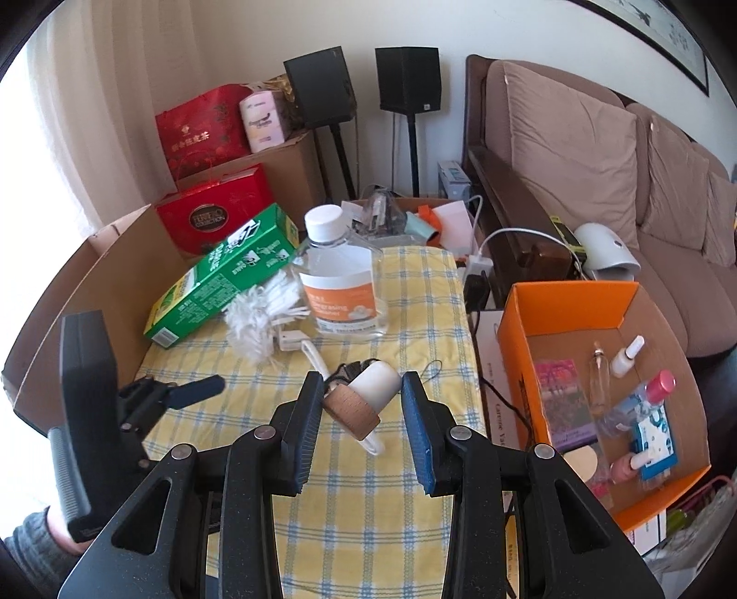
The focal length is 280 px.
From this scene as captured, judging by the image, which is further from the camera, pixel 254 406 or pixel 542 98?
pixel 542 98

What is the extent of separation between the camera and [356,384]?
0.372 ft

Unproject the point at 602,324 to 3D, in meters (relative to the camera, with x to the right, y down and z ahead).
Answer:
(0.369, 0.028, 0.317)

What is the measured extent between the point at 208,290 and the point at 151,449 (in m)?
0.191

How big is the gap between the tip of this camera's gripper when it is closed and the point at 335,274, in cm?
11.0

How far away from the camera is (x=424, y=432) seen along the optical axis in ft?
0.265

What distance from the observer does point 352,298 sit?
9.26 inches

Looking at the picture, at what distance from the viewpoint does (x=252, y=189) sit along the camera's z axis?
0.586m

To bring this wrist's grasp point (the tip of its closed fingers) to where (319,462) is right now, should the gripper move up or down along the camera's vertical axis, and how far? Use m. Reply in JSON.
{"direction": "down", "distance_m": 0.091}

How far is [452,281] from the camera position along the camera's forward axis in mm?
326

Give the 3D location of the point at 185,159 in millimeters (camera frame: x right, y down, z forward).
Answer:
(-465, -390, 573)

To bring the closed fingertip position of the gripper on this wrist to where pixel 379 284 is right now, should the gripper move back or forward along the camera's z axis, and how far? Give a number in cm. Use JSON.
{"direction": "forward", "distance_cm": 11.0}

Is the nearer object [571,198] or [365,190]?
[571,198]

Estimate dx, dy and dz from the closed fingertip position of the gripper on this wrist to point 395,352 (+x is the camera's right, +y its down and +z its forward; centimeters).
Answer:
(3.2, 0.8, 14.1)

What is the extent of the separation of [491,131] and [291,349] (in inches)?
35.57

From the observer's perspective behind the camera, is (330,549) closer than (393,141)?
Yes

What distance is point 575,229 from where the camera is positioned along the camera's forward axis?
610 millimetres

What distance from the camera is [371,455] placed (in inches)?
8.09

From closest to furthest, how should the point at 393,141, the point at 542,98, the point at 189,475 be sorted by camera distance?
the point at 189,475 < the point at 542,98 < the point at 393,141

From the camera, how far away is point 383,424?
223 millimetres

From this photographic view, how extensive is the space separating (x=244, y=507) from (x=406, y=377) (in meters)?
0.082

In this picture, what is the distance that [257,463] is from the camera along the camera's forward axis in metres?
0.065

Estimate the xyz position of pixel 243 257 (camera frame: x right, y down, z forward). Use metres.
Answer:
(-0.114, -0.047, 0.256)

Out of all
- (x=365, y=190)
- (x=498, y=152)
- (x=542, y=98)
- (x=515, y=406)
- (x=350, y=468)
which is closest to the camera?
(x=350, y=468)

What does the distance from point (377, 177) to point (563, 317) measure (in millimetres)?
865

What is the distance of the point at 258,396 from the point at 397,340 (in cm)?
14.9

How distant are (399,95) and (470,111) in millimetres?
291
